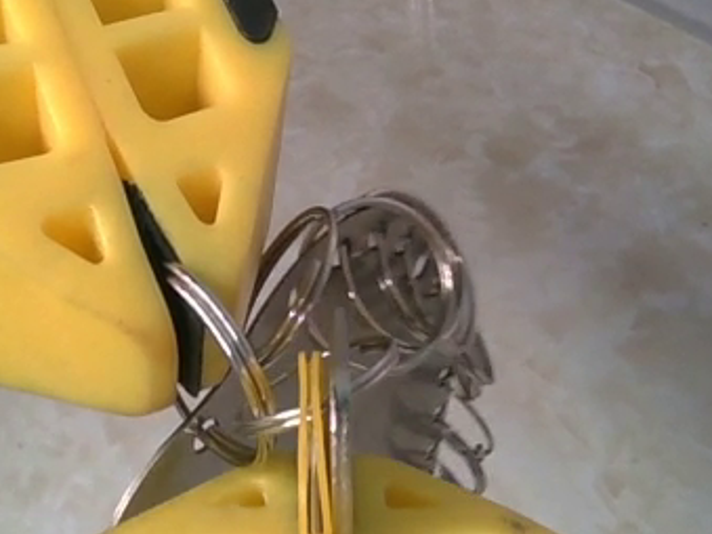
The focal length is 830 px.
camera proximity the spot at pixel x=164, y=421 vs the key at x=318, y=461 = The key at x=318, y=461.
true distance the spot at pixel x=362, y=217 to the spot at pixel x=257, y=261 = 4.3 cm.
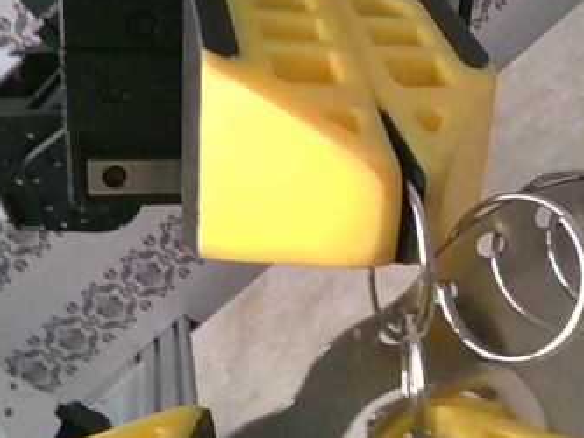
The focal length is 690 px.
camera proximity the spot at pixel x=221, y=105 vs the spot at pixel x=71, y=368 = The spot at pixel x=221, y=105.
true distance the spot at pixel x=221, y=105 to the spot at pixel x=246, y=14 = 2.2 cm.
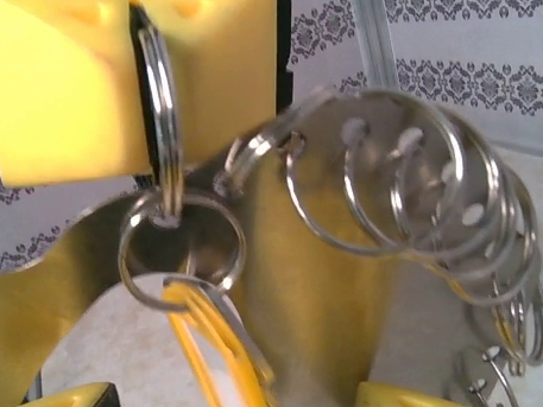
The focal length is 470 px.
camera proximity the spot at pixel x=529, y=107 vs the spot at pixel x=269, y=38 = The spot at pixel x=269, y=38.
true distance the spot at pixel x=119, y=318 to the spot at pixel x=333, y=258 = 59.8 cm.
